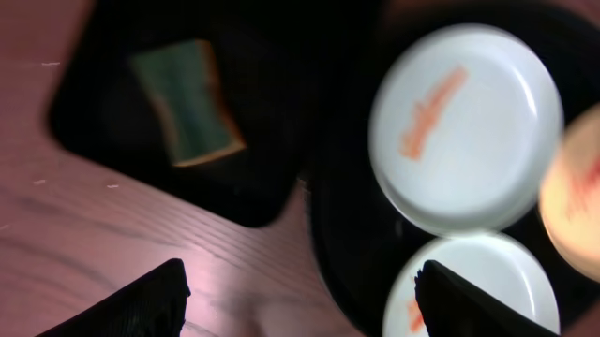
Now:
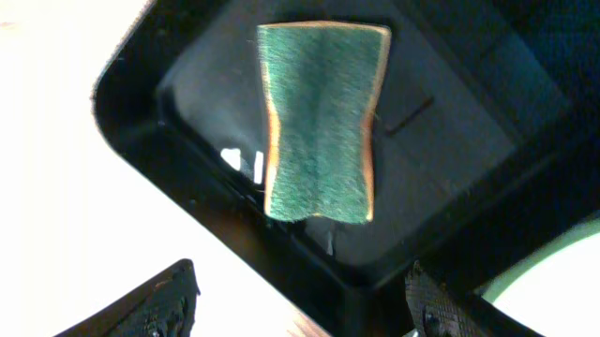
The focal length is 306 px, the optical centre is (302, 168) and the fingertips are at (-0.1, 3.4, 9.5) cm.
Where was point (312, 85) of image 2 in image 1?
[172, 80]
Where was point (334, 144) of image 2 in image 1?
[197, 108]
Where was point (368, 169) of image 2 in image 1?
[223, 116]
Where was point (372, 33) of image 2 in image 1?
[191, 44]
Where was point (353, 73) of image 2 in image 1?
[191, 66]
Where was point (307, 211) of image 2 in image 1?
[199, 154]
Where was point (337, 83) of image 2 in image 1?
[184, 75]
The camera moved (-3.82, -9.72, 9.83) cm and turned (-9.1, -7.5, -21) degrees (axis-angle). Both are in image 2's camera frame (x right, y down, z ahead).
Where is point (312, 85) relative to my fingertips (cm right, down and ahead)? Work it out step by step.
Same point in image 1: (172, 80)
Lens distortion: small
Corrected for the turn = (172, 80) rotated by (9.1, 7.5, 21) degrees = (258, -6)
Shift in y = -6 − 85 = -91 px
Pixels from centre = -6 − 168 = -174 px
Depth = (focal length × move down − pixels from centre × move ahead) / shift = (306 × (-9.72) − (-174) × 9.83) / (-91) = (-2974.32 − (-1710.42)) / (-91) = -1263.9 / (-91) = 13.9 cm
Right of the camera = (x − centre x) × depth / focal length = (312 − 302) × 13.9 / 306 = 0.5 cm
Down from the camera = (y − centre y) × depth / focal length = (85 − 168) × 13.9 / 306 = -3.8 cm
From the fingertips = (right, down, depth) − fingertips = (0.5, -3.8, 13.9) − (-0.1, 3.4, 9.5) = (0.6, -7.2, 4.4) cm
Is that point where the fingertips would close? no
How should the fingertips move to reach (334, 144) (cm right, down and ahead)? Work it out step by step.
Same point in image 1: (197, 108)
Lens distortion: small
Corrected for the turn = (197, 108) rotated by (9.1, 7.5, 21) degrees = (273, 31)
Shift in y = 31 − 144 = -113 px
Pixels from centre = 31 − 168 = -137 px
Depth = (focal length × move down − pixels from centre × move ahead) / shift = (306 × (-9.72) − (-137) × 9.83) / (-113) = (-2974.32 − (-1346.71)) / (-113) = -1627.61 / (-113) = 14.4 cm
Right of the camera = (x − centre x) × depth / focal length = (334 − 302) × 14.4 / 306 = 1.5 cm
Down from the camera = (y − centre y) × depth / focal length = (144 − 168) × 14.4 / 306 = -1.1 cm
From the fingertips = (right, down, depth) − fingertips = (1.5, -1.1, 14.4) − (-0.1, 3.4, 9.5) = (1.6, -4.5, 4.9) cm
Is that point where the fingertips would close? no
